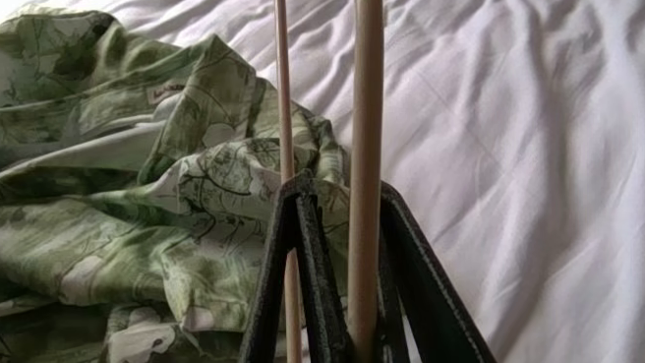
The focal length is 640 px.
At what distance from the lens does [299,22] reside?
596mm

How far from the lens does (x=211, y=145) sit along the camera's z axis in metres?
0.47

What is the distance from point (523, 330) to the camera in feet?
1.12

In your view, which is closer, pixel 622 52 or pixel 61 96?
pixel 622 52

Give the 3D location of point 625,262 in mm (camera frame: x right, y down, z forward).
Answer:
(166, 45, 352)

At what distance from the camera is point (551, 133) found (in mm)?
426

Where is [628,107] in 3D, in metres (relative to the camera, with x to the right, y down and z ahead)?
(0.198, -0.047, 0.422)

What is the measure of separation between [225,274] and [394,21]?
276 mm

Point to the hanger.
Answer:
[364, 59]

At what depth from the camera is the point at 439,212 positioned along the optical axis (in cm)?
40.7

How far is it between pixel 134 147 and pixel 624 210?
0.35 m

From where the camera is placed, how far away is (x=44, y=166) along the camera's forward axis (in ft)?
1.58

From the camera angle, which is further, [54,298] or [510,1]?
[510,1]

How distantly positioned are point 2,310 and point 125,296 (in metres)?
0.10

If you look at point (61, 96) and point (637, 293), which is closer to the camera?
point (637, 293)

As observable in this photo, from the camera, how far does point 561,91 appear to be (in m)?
0.45

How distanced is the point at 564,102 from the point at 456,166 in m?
0.09

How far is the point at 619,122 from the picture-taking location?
1.366 feet
